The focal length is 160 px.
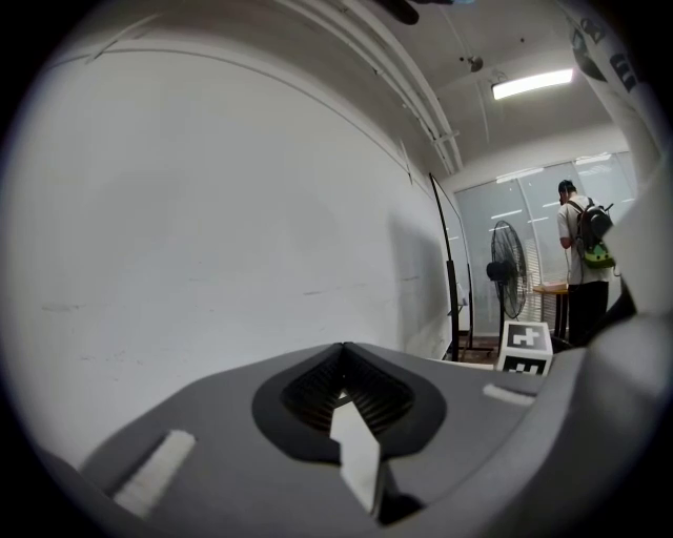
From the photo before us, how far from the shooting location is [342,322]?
22.95 inches

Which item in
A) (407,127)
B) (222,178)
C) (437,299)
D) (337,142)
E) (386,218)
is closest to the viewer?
(222,178)

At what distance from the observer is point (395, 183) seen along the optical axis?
1.119 metres

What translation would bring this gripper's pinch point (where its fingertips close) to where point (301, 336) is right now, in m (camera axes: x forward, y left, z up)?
(0.357, 0.123, -0.165)

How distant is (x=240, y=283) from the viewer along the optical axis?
378 mm

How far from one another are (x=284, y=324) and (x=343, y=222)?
0.462m

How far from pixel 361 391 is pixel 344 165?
88.2 cm

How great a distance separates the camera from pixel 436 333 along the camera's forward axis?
133.8cm

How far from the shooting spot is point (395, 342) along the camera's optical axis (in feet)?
2.686

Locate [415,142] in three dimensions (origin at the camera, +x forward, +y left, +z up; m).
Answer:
(2.089, -1.309, 2.111)

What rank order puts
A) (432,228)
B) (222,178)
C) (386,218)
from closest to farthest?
1. (222,178)
2. (386,218)
3. (432,228)

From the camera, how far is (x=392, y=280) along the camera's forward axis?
865mm

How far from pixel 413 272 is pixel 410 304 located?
235mm

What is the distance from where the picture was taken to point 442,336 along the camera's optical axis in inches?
57.57

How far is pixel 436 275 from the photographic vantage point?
1489mm

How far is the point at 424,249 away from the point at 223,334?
147.7 centimetres

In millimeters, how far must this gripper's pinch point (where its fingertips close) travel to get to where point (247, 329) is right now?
375

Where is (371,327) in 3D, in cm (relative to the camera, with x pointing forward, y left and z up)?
(69.2, -15.5, -27.5)

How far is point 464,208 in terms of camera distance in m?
1.982

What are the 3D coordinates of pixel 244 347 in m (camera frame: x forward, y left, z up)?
(0.355, 0.245, -0.210)

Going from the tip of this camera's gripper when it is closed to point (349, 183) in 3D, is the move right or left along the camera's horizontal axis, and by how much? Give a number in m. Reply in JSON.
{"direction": "right", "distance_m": 0.050}

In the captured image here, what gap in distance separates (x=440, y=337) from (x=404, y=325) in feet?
3.013

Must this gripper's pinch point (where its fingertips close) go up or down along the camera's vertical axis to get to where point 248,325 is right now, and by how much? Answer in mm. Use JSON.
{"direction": "down", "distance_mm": 100}

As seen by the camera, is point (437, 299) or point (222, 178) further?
point (437, 299)

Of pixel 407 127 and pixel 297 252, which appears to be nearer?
pixel 297 252

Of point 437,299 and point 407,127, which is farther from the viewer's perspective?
point 407,127

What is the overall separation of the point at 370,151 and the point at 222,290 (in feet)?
3.858
